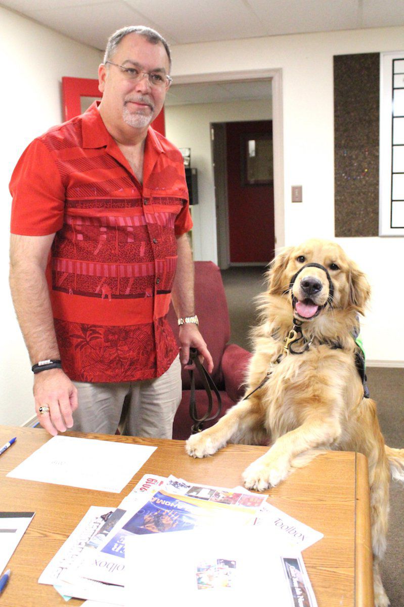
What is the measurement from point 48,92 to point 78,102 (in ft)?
0.74

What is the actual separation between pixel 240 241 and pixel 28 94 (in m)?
6.81

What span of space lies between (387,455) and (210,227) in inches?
283

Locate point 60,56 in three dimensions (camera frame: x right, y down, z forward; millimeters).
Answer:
(-1046, -1821, 3973)

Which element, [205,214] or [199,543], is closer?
[199,543]

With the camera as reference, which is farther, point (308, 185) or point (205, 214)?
point (205, 214)

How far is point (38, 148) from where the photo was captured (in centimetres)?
141

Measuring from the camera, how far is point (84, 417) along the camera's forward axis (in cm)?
158

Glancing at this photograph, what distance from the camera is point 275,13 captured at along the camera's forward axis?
11.9ft

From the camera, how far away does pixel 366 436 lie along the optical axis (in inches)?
65.7

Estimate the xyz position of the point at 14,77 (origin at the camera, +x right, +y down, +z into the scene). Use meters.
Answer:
(-1.19, -1.43, 3.40)

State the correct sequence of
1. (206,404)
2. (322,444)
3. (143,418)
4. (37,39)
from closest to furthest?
1. (322,444)
2. (143,418)
3. (206,404)
4. (37,39)

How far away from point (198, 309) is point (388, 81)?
2588mm

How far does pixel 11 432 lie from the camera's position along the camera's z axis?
1.44 meters

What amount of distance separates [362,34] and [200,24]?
1272 millimetres

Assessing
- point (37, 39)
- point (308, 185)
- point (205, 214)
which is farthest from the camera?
point (205, 214)

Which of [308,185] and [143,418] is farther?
[308,185]

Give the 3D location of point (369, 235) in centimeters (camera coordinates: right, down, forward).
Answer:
(137, -56, 440)

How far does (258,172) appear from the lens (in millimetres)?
9820

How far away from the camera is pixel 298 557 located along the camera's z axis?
2.98ft

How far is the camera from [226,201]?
32.4 feet

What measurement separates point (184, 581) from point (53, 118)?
12.2ft

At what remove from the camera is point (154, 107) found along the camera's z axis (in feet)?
5.17
